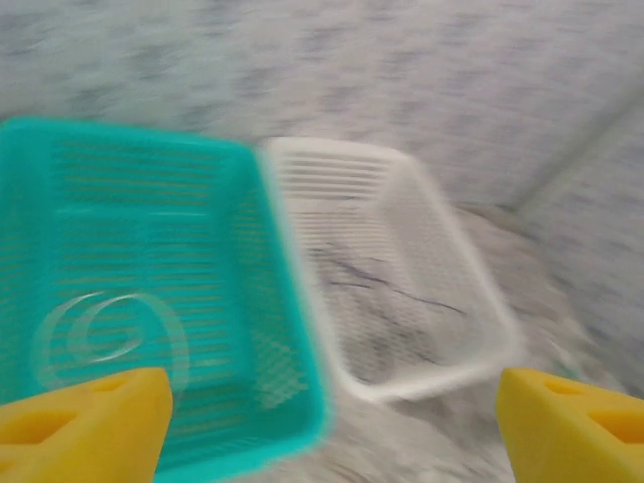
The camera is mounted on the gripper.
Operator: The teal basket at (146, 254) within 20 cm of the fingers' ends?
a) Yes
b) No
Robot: b) No
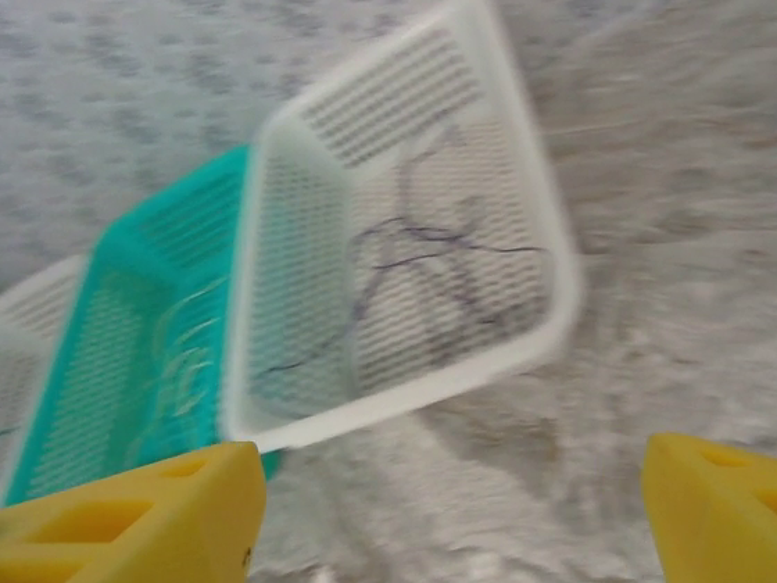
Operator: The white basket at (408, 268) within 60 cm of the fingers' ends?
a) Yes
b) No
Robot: a) Yes
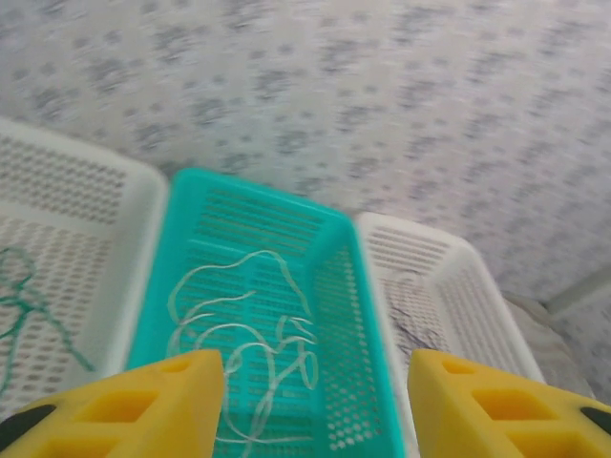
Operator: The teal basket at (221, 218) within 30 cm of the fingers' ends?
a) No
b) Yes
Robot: a) No
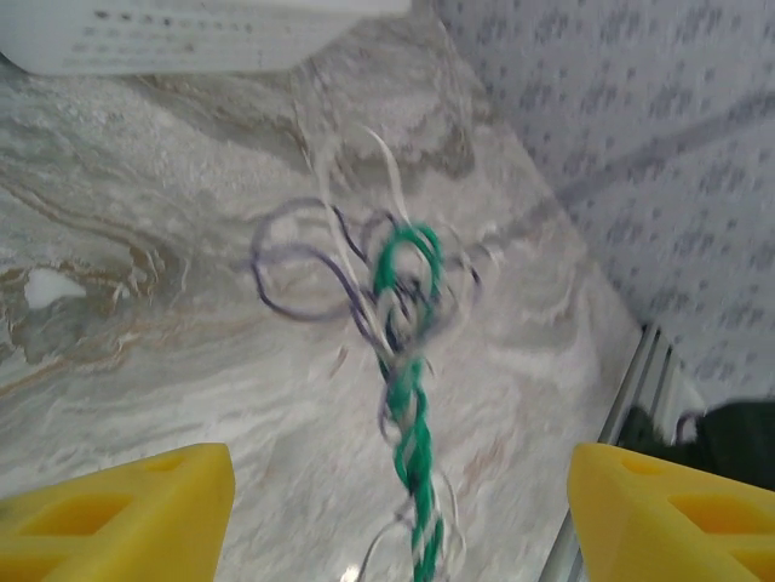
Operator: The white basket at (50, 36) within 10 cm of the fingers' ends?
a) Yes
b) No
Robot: b) No
